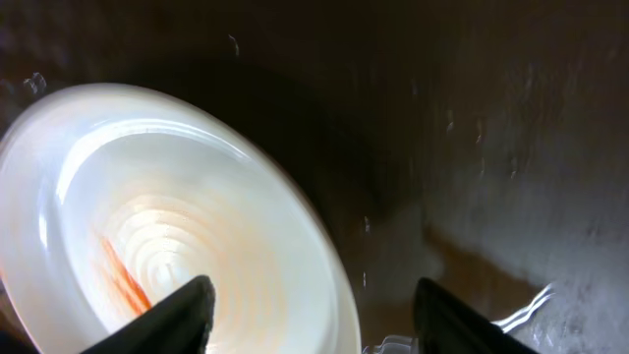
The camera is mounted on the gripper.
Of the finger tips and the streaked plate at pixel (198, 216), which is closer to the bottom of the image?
The finger tips.
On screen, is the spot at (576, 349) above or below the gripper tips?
Below.
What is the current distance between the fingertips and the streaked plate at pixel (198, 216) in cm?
7.0 centimetres.
